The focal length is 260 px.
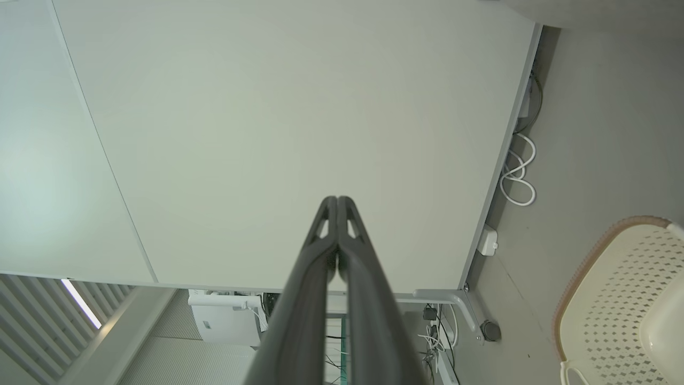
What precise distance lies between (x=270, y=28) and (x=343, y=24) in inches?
6.73

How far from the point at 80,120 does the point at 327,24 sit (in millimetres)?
739

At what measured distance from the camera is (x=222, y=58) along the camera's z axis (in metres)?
0.637

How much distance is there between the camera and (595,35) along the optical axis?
1.645ft

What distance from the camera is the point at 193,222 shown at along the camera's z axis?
2.878 ft

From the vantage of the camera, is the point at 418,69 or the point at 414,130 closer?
the point at 418,69

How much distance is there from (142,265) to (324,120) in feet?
2.961

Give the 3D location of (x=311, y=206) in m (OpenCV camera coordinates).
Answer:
(-0.089, 0.049, 0.837)

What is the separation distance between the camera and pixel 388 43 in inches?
24.25

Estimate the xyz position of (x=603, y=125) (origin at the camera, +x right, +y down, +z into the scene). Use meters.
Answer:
(0.539, -0.133, 0.505)

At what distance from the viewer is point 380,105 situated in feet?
2.247

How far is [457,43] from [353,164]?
1.295 ft

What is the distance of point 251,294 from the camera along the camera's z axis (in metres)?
1.273

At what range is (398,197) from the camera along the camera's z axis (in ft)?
2.676

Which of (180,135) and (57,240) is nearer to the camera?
(180,135)

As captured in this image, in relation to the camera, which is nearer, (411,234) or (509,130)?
(509,130)

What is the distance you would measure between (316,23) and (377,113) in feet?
0.846

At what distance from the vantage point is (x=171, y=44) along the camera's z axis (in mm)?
620

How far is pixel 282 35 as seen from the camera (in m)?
0.612

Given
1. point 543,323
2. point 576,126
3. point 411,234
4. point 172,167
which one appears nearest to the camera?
point 576,126

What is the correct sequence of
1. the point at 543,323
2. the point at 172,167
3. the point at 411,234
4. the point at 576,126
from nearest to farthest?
1. the point at 576,126
2. the point at 543,323
3. the point at 172,167
4. the point at 411,234

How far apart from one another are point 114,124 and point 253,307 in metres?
0.983

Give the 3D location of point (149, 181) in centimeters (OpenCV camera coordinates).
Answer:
(-58.8, -2.8, 80.4)
